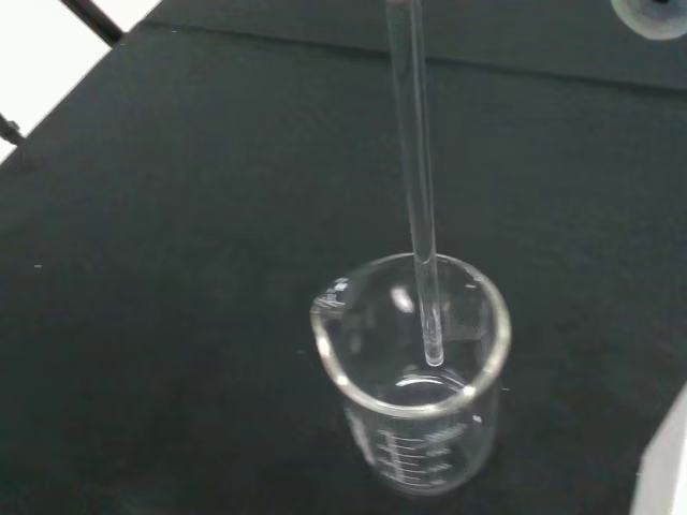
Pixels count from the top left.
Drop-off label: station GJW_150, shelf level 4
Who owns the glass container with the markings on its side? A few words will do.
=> Can't tell from the photo
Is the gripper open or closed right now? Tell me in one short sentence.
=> I can't tell, because no gripper fingers are visible in the photo.
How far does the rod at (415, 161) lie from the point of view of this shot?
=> 42.1 centimetres.
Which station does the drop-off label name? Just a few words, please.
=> Station GJW_150
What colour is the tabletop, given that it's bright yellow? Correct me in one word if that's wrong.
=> Black
